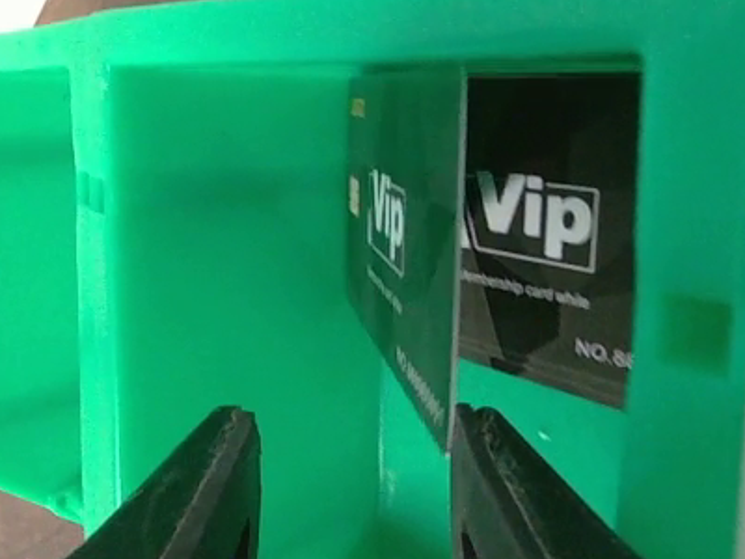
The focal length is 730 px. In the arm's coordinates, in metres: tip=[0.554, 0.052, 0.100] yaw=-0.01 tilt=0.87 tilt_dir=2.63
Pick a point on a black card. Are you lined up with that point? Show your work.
Black card: pixel (405, 282)
Going straight down, the gripper lands at: (576, 362)
Error right in the picture ≈ -0.015 m
Error up in the picture ≈ 0.017 m
Picture right, in the arm's axes = (cos(yaw), sin(yaw)) = (cos(-0.01), sin(-0.01)) = (1.000, -0.010)
Picture up, in the arm's axes = (-sin(yaw), cos(yaw)) = (0.010, 1.000)
Move = error right · picture right + error up · picture up = -0.015 · (1.000, -0.010) + 0.017 · (0.010, 1.000) = (-0.015, 0.017) m
Goal = tip + move = (0.554, 0.052) + (-0.015, 0.017) = (0.539, 0.069) m
Length of the move = √((-0.015)² + 0.017²) = 0.023 m
Lined up (within 0.02 m)? 0.023 ≥ 0.02, so no
